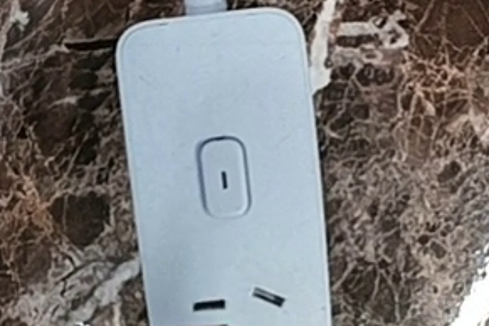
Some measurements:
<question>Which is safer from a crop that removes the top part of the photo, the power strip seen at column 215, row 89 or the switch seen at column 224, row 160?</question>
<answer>The switch.</answer>
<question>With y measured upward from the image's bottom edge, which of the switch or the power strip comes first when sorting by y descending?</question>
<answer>The power strip.</answer>
